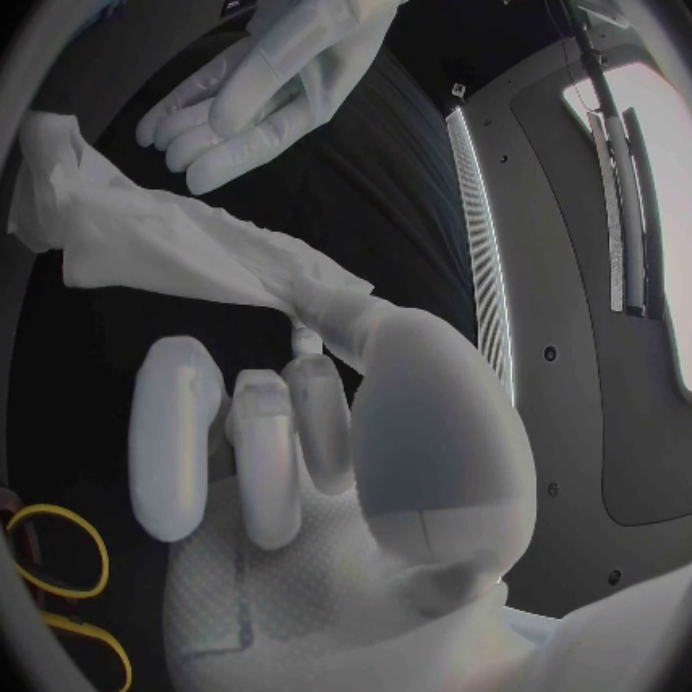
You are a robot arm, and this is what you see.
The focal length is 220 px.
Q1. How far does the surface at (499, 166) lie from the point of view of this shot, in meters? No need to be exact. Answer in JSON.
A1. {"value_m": 1.23}

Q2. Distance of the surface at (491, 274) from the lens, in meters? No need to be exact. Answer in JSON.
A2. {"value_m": 1.28}

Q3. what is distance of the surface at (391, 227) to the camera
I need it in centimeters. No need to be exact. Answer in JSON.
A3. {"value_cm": 84}

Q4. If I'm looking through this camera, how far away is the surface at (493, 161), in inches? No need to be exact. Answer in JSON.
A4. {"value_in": 50}

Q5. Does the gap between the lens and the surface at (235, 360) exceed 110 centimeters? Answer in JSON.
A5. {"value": false}

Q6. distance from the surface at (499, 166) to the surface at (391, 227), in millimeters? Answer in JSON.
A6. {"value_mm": 1318}

